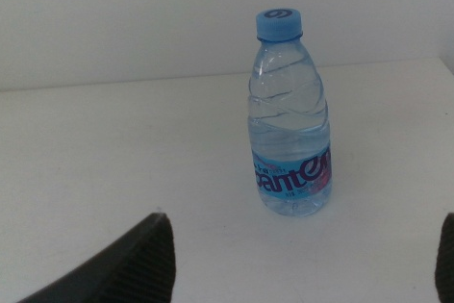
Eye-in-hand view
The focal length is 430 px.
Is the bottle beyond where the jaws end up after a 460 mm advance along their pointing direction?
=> no
